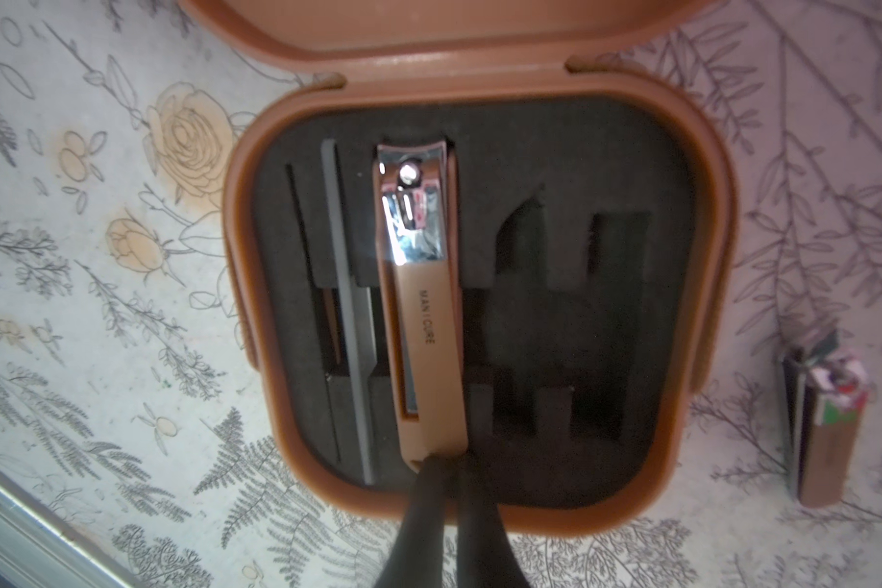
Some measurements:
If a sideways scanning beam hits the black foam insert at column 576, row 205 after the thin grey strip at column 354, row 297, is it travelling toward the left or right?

right

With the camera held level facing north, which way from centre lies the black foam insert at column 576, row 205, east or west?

east

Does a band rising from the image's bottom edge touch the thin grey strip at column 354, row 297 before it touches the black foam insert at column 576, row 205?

yes

